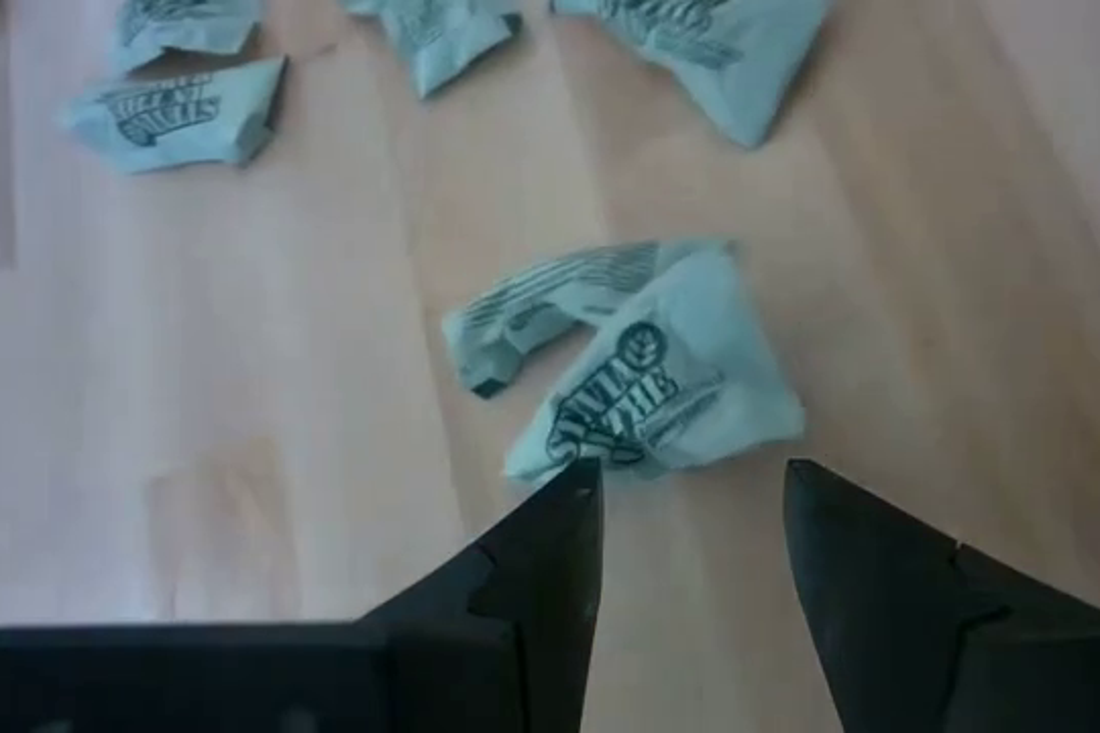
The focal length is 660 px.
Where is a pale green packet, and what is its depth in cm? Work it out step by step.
Pixel: (178, 121)
Opposite edges: (171, 80), (184, 163)
Apparent span = √((184 - 171)² + (163 - 80)²) = 84 px
True span ≈ 2.0 cm
Depth = focal length × true span / apparent span = 660 × 2.0 / 84 = 15.7 cm
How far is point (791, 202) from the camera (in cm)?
12.0
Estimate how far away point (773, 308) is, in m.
0.12
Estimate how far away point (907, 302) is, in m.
0.11
